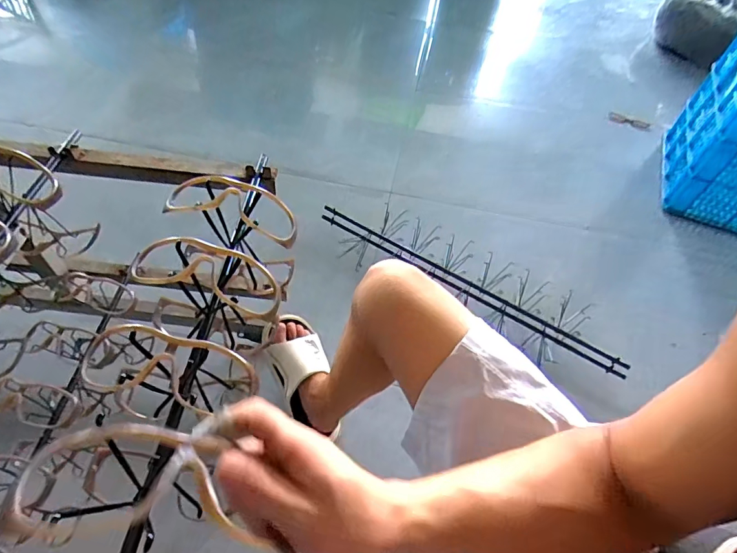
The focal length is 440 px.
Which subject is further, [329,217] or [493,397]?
[329,217]

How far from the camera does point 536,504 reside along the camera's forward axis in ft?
1.01

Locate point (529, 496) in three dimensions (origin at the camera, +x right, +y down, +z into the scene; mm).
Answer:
(108, 149, 309)

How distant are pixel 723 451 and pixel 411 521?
18.6cm

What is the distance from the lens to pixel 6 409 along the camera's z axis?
1.767 feet

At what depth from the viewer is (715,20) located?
6.482ft

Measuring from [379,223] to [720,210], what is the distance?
3.008ft

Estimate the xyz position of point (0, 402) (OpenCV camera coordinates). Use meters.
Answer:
(-0.481, 0.165, 0.543)

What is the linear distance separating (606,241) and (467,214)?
1.214 ft

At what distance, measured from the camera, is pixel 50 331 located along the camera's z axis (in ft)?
2.03

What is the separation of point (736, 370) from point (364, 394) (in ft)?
1.47

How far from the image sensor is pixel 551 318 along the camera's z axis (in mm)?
1005

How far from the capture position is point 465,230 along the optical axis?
1100 mm

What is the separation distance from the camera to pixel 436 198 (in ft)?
3.94

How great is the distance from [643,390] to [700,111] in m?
0.87

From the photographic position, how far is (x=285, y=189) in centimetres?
107.6

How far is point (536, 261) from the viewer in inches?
41.43

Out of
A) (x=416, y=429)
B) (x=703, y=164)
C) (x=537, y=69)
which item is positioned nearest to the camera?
(x=416, y=429)

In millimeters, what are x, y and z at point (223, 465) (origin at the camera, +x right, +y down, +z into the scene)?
(-81, 105, 241)

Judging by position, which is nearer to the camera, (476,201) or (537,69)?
(476,201)

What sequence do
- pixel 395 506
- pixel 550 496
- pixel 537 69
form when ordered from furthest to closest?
pixel 537 69
pixel 550 496
pixel 395 506

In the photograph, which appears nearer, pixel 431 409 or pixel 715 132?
pixel 431 409

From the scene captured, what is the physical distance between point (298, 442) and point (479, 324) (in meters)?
0.26
